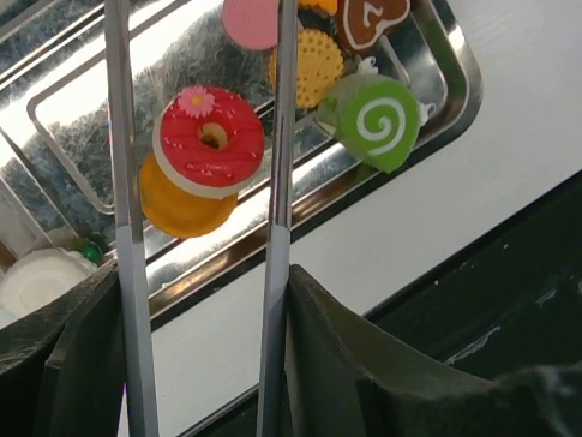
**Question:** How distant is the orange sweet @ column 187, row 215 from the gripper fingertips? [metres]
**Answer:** about 0.168 meters

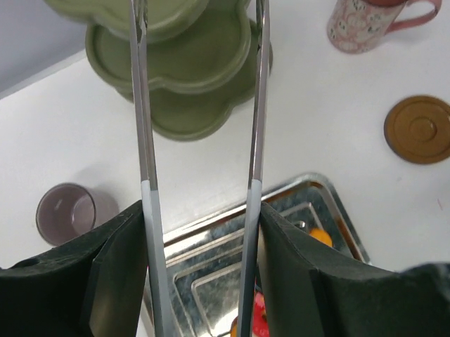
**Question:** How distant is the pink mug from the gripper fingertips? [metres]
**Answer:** about 0.410 meters

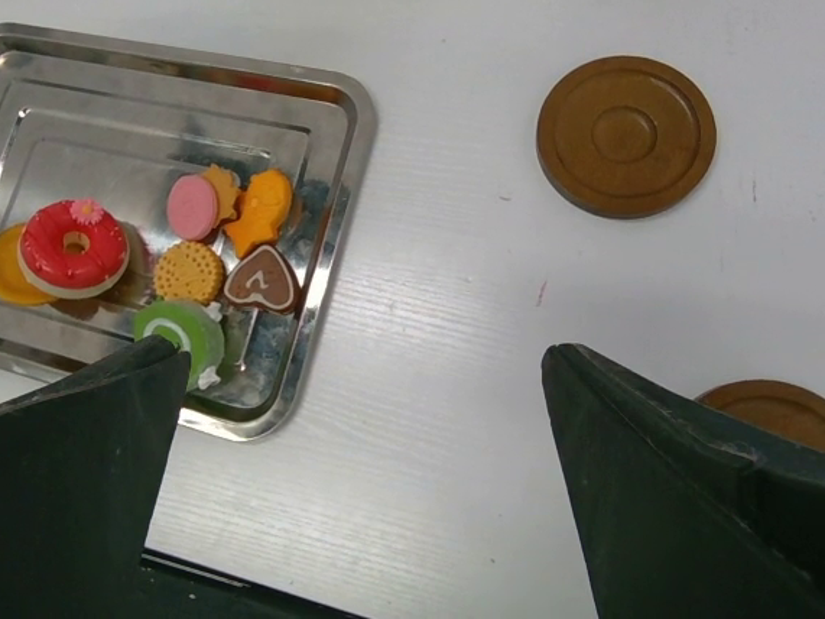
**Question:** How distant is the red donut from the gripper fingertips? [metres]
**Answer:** about 0.341 meters

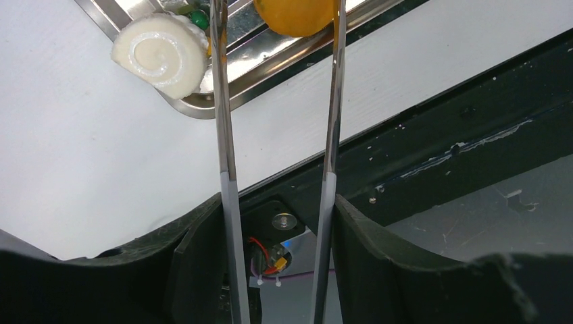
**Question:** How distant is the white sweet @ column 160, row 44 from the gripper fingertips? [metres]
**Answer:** about 0.137 meters

